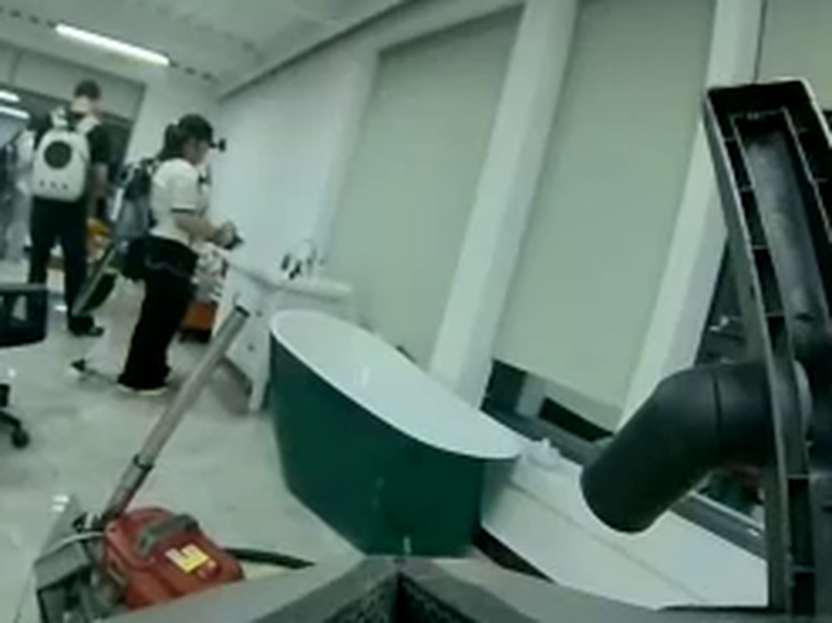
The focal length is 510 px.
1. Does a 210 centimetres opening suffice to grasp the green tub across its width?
Yes.
